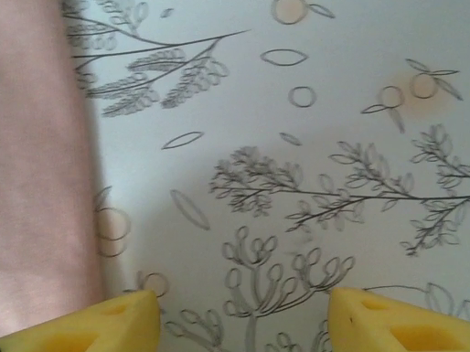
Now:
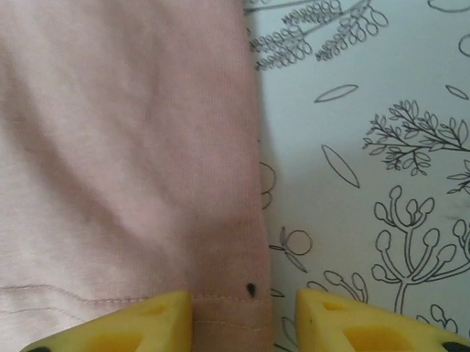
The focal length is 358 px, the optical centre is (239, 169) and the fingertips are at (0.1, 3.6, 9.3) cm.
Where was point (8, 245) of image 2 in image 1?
out of view
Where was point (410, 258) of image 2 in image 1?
[257, 292]
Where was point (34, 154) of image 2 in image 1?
out of view
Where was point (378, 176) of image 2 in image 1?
[225, 218]
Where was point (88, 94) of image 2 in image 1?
out of view
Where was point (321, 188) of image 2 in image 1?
[174, 232]
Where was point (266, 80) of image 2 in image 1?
[114, 126]
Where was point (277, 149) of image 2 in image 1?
[129, 196]
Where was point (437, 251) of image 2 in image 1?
[281, 285]
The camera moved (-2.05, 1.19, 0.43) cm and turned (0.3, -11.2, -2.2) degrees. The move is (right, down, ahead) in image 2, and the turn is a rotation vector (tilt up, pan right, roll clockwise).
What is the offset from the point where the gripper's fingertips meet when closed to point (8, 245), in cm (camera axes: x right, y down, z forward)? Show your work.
Same point in image 1: out of view, so can't triangulate
Depth by eye ~ 11.0 cm
Right of the camera = (x - centre x) * depth / focal length = (8 - 239) * 11.0 / 358 = -7.1 cm
Down from the camera = (y - centre y) * depth / focal length = (245 - 169) * 11.0 / 358 = 2.3 cm
Offset = (right, down, depth) - fingertips = (-7.1, 2.3, 11.0) - (0.1, 3.6, 9.3) = (-7.2, -1.3, 1.7) cm
Between the fingers? no
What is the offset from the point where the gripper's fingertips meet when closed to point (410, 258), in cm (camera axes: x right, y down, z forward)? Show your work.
Same point in image 1: (257, 292)
Lens distortion: small
Corrected for the turn = (257, 292) rotated by (-0.3, 11.2, 2.2) degrees = (324, 300)
Shift in x = 324 - 410 = -86 px
Pixels from centre = 324 - 239 = 85 px
Depth = (focal length * move right - pixels from centre * move ahead) / shift = (358 * (-2.05) - 85 * 0.43) / (-86) = (-733.9 - 36.55) / (-86) = -770.45 / (-86) = 9.0 cm
Right of the camera = (x - centre x) * depth / focal length = (410 - 239) * 9.0 / 358 = 4.3 cm
Down from the camera = (y - centre y) * depth / focal length = (258 - 169) * 9.0 / 358 = 2.2 cm
Offset = (right, down, depth) - fingertips = (4.3, 2.2, 9.0) - (0.1, 3.6, 9.3) = (4.2, -1.4, -0.3) cm
Between the fingers? maybe
